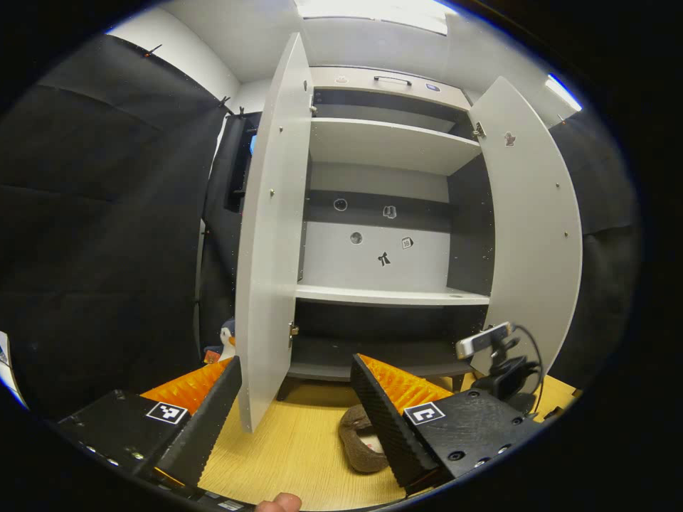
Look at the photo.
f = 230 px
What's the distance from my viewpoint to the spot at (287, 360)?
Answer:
The depth is 396mm.
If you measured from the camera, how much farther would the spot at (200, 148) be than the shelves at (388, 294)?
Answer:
Roughly 391mm farther from the camera.
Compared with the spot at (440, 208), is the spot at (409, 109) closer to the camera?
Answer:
yes
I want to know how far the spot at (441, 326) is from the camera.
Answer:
Roughly 713mm.
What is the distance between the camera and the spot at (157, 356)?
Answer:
It's about 663mm away.
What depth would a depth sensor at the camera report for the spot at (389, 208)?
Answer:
That's 770mm.
